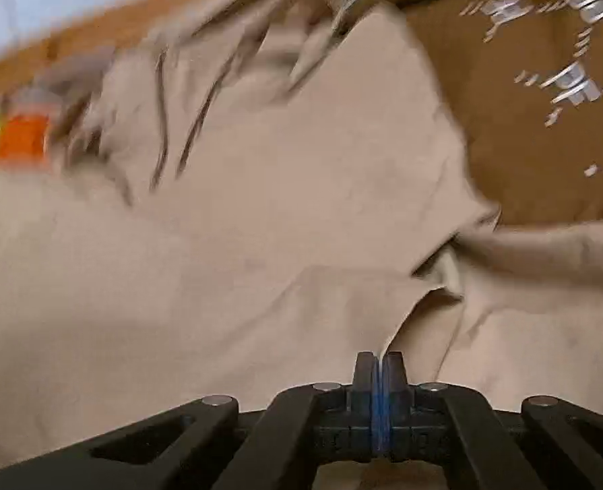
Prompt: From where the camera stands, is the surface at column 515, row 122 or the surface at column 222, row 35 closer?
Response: The surface at column 515, row 122

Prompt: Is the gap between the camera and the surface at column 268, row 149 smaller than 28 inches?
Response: Yes

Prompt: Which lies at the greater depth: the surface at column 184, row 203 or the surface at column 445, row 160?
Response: The surface at column 184, row 203

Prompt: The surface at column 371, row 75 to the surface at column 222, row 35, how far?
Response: Approximately 8.1 inches

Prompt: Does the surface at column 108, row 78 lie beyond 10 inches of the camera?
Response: Yes

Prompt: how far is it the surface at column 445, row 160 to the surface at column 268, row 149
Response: Approximately 5.0 inches

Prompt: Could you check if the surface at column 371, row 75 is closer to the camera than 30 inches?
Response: Yes

